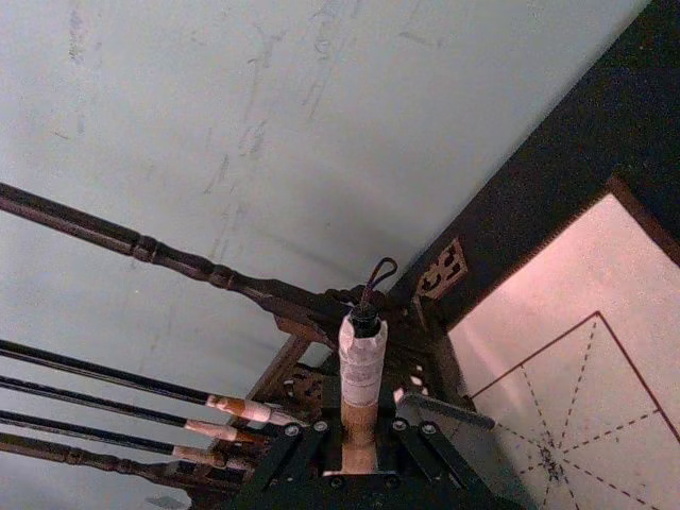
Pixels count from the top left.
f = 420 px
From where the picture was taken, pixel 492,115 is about 29.1 cm away.
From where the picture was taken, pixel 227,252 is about 36.8 cm away.
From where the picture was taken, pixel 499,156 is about 31.2 cm away.
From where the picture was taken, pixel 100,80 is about 26.5 cm away.
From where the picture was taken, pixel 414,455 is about 13.2 cm away.
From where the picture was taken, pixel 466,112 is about 28.9 cm away.
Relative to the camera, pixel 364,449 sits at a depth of 15.5 cm.
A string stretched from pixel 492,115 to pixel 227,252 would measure 23.9 cm.
